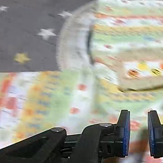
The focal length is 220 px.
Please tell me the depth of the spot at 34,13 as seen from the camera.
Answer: 0.371 m
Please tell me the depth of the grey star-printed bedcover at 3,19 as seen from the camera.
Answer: 0.366 m
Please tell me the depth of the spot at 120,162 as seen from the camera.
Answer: 0.165 m
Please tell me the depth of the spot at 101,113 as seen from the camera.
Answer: 0.218 m
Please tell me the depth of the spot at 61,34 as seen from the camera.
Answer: 0.321 m
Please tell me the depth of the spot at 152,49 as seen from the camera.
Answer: 0.283 m
